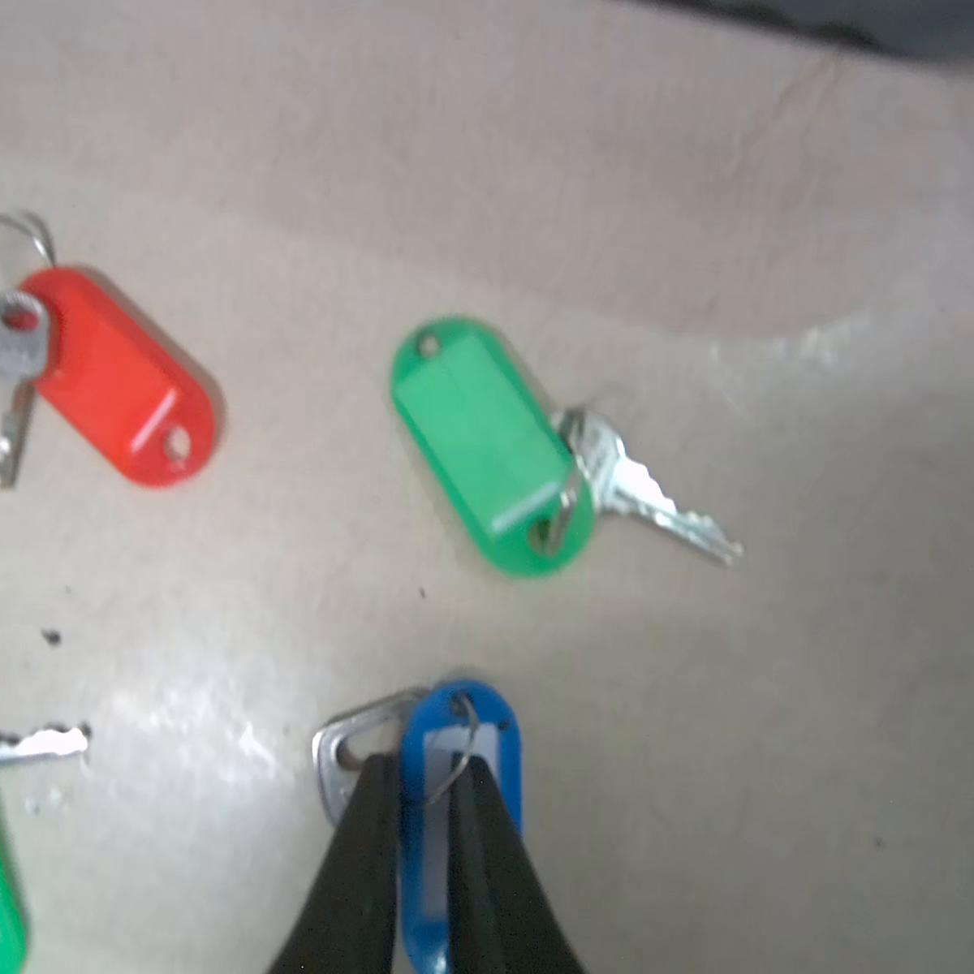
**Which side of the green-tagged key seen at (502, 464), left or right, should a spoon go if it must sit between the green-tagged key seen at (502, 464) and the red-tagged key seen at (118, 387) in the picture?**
Left

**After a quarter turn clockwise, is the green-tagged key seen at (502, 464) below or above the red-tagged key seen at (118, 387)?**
Below

